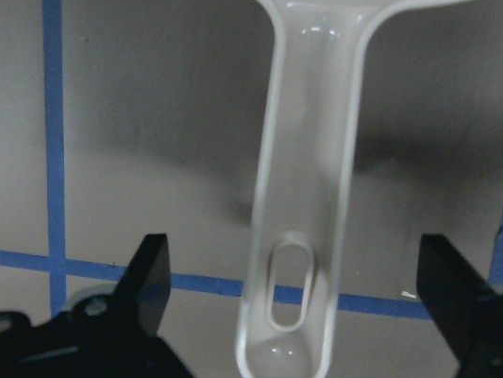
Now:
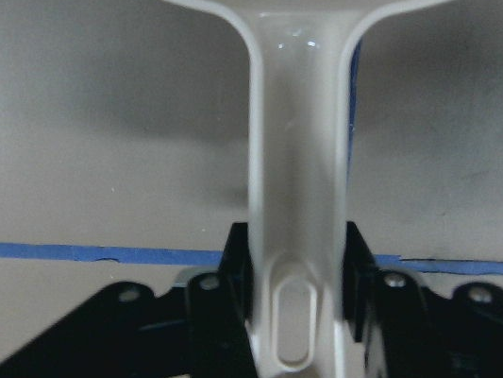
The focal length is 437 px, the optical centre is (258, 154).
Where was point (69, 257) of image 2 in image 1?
[219, 291]
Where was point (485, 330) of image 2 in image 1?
on the gripper
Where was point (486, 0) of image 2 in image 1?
out of view
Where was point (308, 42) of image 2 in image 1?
moved
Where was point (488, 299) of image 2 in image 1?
on the gripper
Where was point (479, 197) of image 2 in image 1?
out of view
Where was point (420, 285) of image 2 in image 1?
on the gripper
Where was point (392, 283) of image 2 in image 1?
on the gripper
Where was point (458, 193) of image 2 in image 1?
out of view
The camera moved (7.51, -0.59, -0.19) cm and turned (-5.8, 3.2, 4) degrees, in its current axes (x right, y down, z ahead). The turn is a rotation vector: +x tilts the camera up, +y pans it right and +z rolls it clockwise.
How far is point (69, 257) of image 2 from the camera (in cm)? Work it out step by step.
Same point in image 1: (219, 291)
Lens distortion: small
Corrected for the turn = (219, 291) rotated by (5.8, -3.2, -4) degrees = (204, 248)
Parallax in x = 204 - 69 = 135 px
Pixels from centre = 204 - 258 = -54 px
Depth = (focal length · move right - pixels from centre · move ahead) / parallax = (437 · 7.51 - (-54) · (-0.19)) / 135 = (3281.87 - 10.26) / 135 = 3271.61 / 135 = 24.2 cm
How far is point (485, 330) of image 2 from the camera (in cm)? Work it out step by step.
Same point in image 1: it moves with the camera, so can't triangulate
Depth by eye ≈ 9.7 cm
